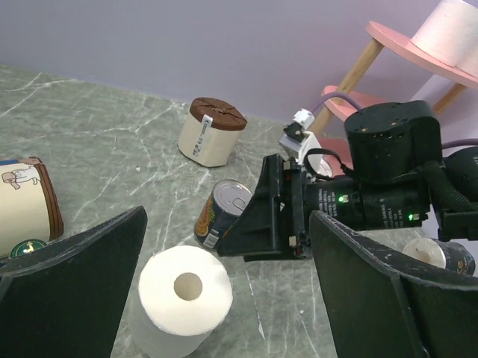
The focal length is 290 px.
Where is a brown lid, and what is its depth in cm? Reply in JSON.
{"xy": [226, 117], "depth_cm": 60.2}
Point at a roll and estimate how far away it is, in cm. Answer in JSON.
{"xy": [181, 300], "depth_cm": 32.9}
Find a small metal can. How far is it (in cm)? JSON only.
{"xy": [229, 198], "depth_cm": 45.9}
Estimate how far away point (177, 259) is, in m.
0.360
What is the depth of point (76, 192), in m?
0.483
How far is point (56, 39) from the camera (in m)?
0.614
